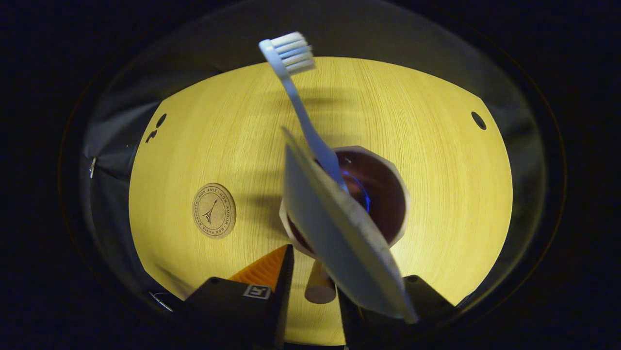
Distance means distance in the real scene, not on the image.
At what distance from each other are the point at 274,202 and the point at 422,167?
20.9cm

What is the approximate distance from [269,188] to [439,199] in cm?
24.2

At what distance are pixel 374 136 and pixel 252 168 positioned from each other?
0.567ft

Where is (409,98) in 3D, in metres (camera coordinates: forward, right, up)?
(0.198, 0.175, 0.162)

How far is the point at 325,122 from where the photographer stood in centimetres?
20.1

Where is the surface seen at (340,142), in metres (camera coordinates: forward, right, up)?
(0.194, 0.039, 0.054)

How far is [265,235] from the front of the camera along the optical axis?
0.600ft

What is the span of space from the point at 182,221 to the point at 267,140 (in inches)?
8.76

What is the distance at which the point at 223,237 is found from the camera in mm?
186

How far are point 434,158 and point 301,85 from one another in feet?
0.828

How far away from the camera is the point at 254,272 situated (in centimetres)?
8.6

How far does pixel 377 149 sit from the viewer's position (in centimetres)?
18.8

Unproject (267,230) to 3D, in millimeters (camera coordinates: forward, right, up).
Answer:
(184, -55, -74)

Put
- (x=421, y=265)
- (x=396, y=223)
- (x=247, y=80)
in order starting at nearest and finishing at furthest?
1. (x=396, y=223)
2. (x=421, y=265)
3. (x=247, y=80)

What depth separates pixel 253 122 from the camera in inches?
8.41

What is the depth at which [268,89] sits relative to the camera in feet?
0.738

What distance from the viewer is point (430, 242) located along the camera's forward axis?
0.158 meters

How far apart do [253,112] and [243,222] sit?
190mm

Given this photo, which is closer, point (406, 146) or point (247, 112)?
point (406, 146)

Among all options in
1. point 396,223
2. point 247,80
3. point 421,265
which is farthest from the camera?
point 247,80

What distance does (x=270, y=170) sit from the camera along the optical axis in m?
0.197

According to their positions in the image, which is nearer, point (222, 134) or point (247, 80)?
point (222, 134)

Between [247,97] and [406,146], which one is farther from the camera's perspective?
[247,97]
